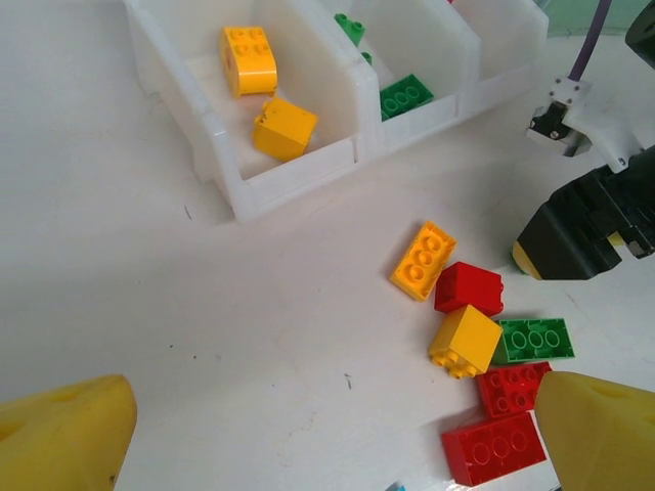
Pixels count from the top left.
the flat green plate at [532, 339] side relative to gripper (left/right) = right
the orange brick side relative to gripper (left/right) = right
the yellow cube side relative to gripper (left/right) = right
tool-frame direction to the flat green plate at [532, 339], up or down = down
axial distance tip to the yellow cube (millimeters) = 154
